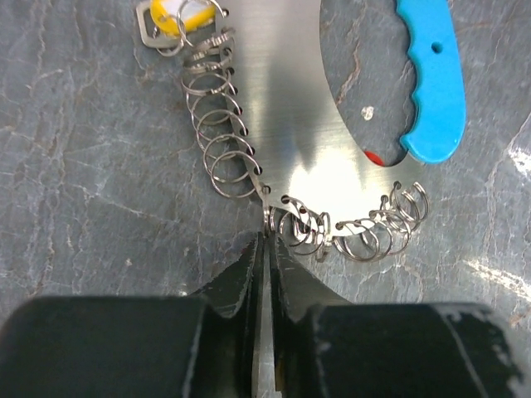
Relative to the end effector, the yellow key at (196, 14) falls on the left.
Along the tool axis, the yellow key at (196, 14) sits beyond the tool tip by 3 inches.
